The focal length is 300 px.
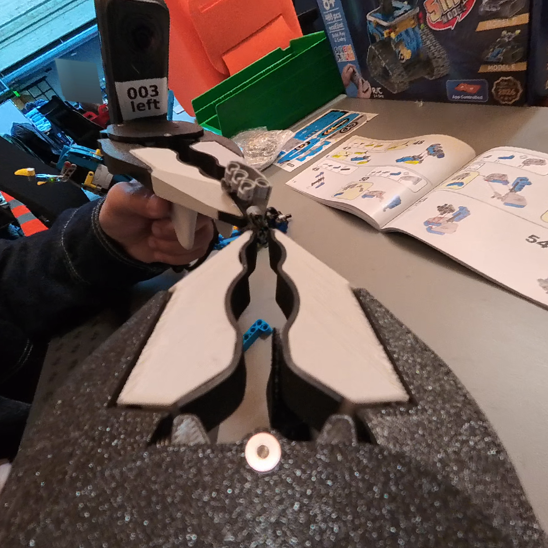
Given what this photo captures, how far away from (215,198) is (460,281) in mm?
181

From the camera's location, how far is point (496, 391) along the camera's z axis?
0.165 meters

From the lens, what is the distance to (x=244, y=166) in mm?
145

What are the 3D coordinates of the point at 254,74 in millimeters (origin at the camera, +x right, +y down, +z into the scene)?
(-46, -470, 671)

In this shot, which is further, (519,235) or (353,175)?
(353,175)

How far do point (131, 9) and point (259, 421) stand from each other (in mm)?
279

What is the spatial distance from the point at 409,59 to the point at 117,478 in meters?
0.515

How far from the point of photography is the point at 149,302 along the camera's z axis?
0.090m

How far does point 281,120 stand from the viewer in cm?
56.0

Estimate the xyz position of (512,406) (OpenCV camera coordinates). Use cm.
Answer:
(12.2, 6.7, 15.8)

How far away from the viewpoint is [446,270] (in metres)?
0.227

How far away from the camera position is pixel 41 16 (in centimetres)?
451.1

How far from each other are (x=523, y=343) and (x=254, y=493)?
19.2 centimetres

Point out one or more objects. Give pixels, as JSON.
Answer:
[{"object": "small pin", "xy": [259, 229]}]

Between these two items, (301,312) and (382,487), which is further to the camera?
(301,312)

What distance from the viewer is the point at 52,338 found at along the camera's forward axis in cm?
35.0

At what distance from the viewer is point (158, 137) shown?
20.6cm

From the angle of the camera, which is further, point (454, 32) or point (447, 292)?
point (454, 32)
